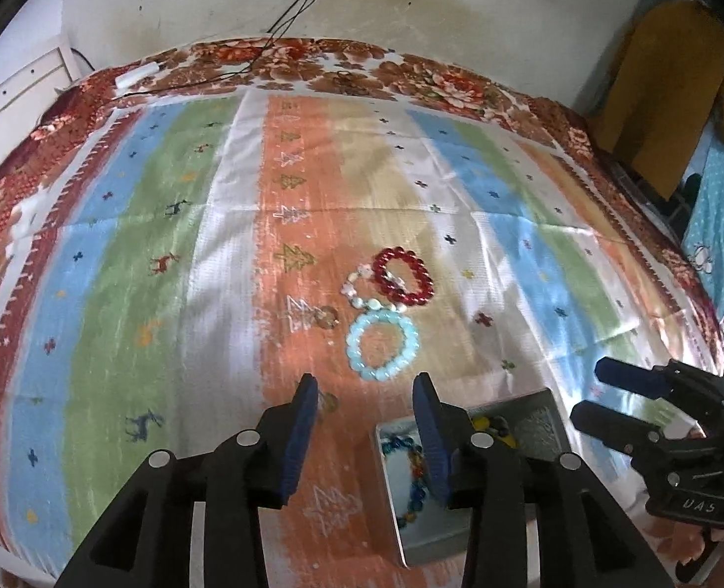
Is the spot at <195, 351> more than 0.09 m from where the picture was taken? -> yes
What's the camera depth reading for the floral bedspread near <360, 76>? -> Roughly 0.690 m.
Quick one: the spot at <442, 240> or the spot at <533, 77>, which is farther out from the camera? -> The spot at <533, 77>, by depth.
Tell me the distance from the camera to the grey metal tin. -> Close to 0.194 m.
